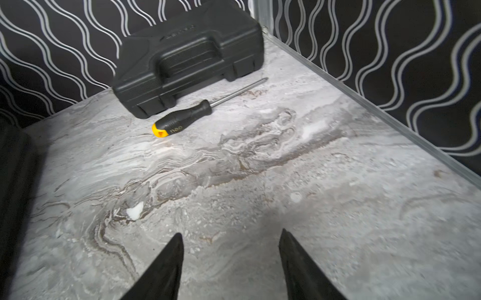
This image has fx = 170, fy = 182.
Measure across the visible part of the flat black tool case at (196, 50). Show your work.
True span ≈ 22.6 cm
Edges: (112, 87), (259, 23)
Span in the image = √((259 - 112)² + (87 - 23)²) = 160 px
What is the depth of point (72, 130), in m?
0.32
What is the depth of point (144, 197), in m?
0.20
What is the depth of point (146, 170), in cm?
22.3
